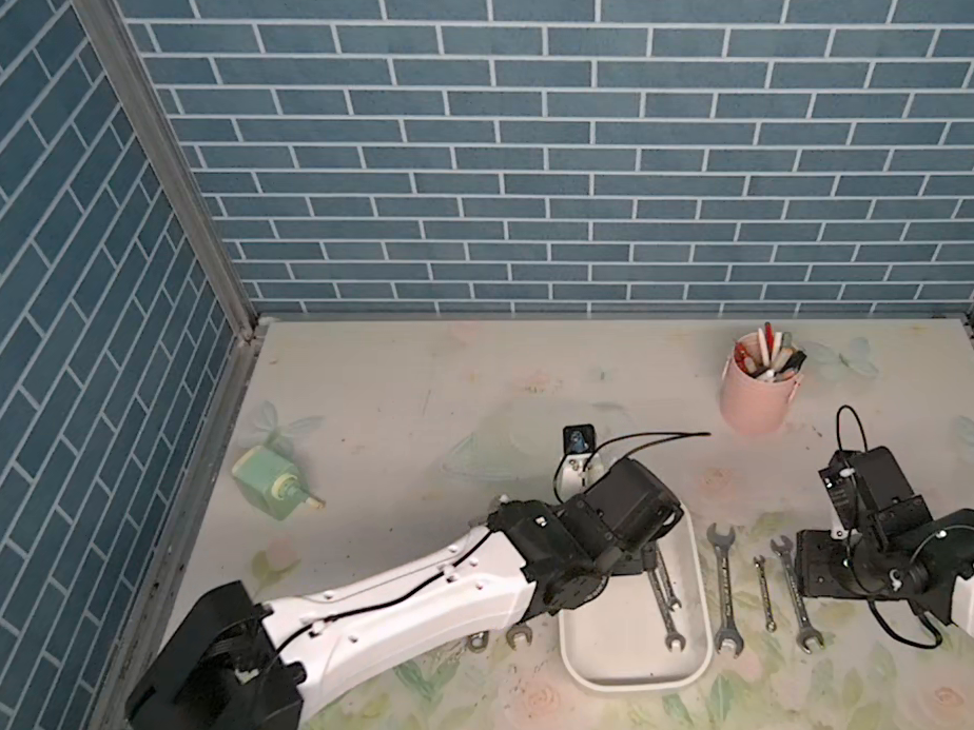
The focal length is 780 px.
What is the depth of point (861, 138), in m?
1.03
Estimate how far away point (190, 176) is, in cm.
105.8
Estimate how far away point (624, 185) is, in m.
1.08
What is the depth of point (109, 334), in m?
0.92
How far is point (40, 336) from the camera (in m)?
0.80
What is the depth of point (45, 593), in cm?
80.2
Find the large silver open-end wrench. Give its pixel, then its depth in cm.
(731, 631), 90.9 cm
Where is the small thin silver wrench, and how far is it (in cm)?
(772, 625), 91.2 cm
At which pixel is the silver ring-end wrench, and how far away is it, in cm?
(674, 640), 89.6 cm
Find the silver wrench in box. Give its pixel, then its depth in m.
(809, 636), 0.906 m
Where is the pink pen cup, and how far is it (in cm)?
(761, 382), 100.7 cm
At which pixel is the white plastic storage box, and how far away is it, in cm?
(614, 640), 89.6 cm
